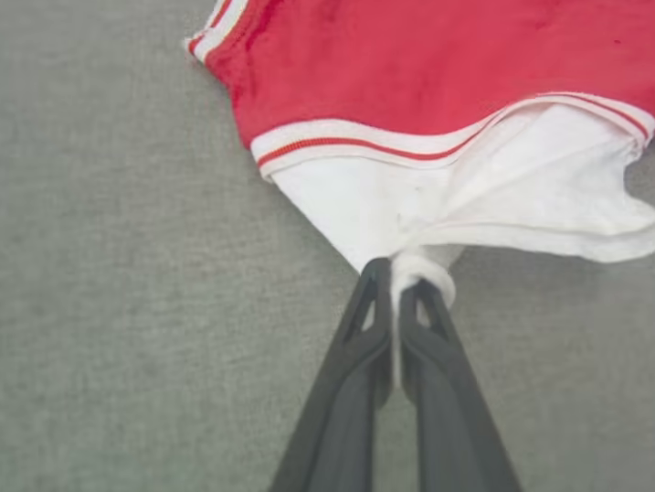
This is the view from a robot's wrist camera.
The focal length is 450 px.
- How far into the scene is the garment seen at (564, 15), counting from the camera? (Unit: cm)
- Approx. 23.0 centimeters
- From the camera's point of view, how much farther is the spot at pixel (529, 7) than the spot at pixel (253, 250)? (Unit: cm)
- Approx. 6.6 centimeters
- what depth is the spot at pixel (83, 140) at
(Unit: cm)
- Approx. 20.0 centimeters
